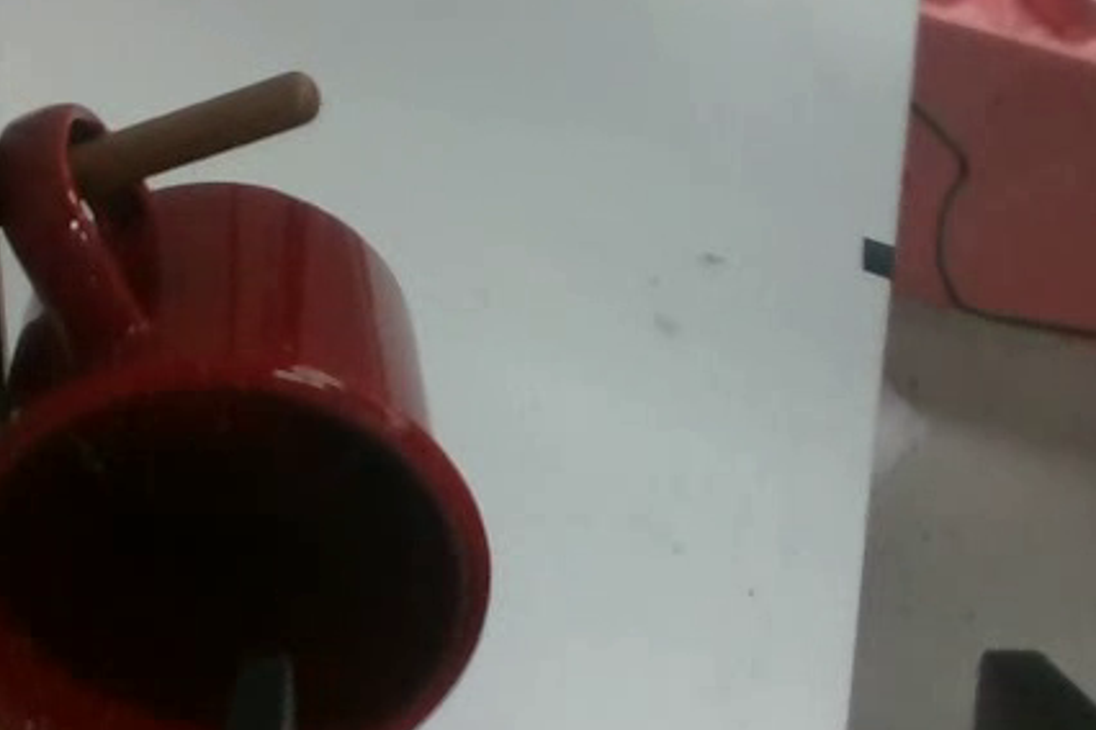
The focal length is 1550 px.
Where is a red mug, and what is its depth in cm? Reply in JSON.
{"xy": [214, 487], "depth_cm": 36.7}
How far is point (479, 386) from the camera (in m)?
0.593
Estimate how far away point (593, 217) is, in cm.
64.2
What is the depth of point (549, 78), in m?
0.674
